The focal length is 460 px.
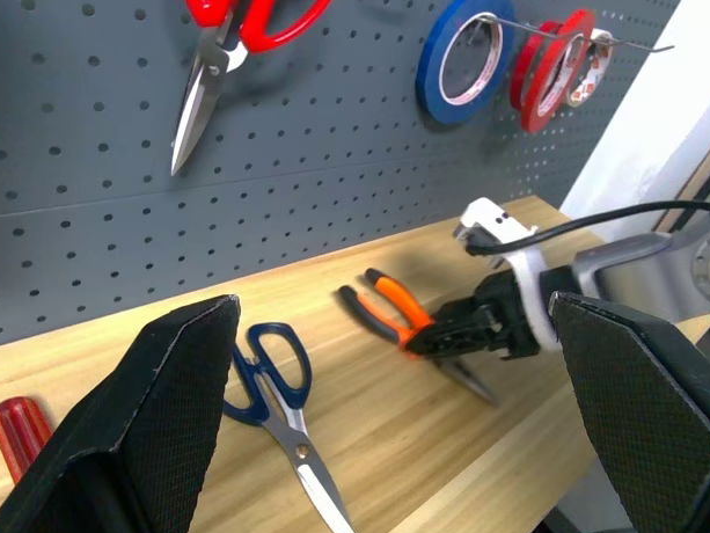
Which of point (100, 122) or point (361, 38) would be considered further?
point (361, 38)

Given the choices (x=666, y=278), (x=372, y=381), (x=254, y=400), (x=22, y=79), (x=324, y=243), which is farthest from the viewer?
(x=324, y=243)

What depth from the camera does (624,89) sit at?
66.6 cm

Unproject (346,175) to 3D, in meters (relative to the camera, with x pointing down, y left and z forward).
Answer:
(-0.082, 0.008, 0.412)

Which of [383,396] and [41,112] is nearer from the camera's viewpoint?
[41,112]

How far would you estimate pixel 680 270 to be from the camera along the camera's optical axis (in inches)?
10.08

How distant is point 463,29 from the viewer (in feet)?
1.255

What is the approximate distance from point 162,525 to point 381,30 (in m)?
0.349

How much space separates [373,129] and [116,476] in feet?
1.226

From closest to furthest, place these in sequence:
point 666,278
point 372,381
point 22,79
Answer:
point 22,79 < point 666,278 < point 372,381

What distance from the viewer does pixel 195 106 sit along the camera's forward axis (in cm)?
25.1

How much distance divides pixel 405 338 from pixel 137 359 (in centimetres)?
34.2

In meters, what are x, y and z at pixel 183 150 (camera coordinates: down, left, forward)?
(-0.068, 0.100, 0.264)

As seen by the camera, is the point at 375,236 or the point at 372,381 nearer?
the point at 372,381

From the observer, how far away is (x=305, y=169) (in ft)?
1.239

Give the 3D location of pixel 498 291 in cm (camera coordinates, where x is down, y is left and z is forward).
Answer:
(1.8, -10.3, 32.7)

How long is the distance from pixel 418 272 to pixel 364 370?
15.3 cm

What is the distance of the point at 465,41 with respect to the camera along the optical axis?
39.5cm

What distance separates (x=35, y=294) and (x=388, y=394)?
0.852 feet

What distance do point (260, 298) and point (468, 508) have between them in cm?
23.4

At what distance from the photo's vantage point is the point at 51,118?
241mm

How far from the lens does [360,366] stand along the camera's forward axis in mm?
373

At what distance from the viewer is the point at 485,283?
346mm
